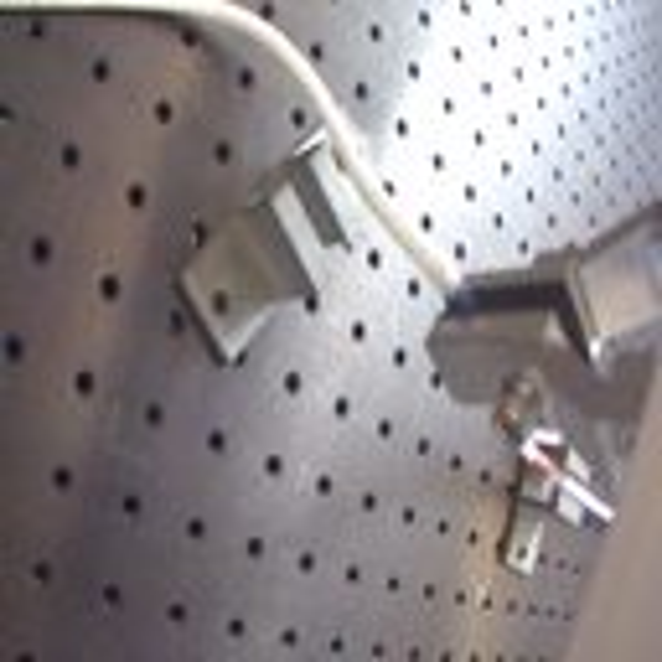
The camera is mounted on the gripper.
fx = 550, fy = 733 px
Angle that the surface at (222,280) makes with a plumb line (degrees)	89
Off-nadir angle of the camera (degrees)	35
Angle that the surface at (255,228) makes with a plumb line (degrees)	1
